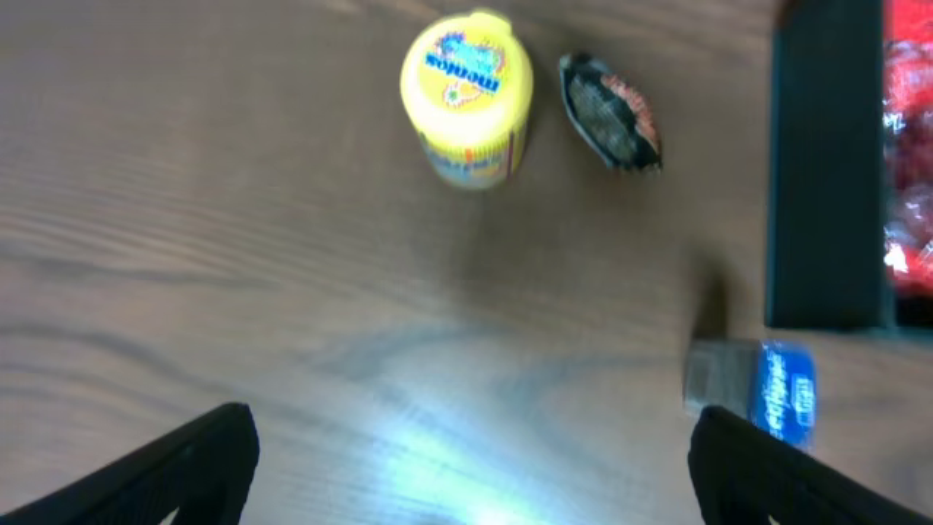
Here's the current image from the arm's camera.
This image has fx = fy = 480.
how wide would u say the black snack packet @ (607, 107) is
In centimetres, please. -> Approximately 3.6 centimetres
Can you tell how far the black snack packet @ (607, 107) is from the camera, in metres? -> Approximately 0.268 metres
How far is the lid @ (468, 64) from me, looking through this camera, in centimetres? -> Approximately 19.3 centimetres
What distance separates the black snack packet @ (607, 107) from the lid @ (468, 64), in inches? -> Approximately 4.3 inches
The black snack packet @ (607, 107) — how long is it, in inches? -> Approximately 3.3 inches
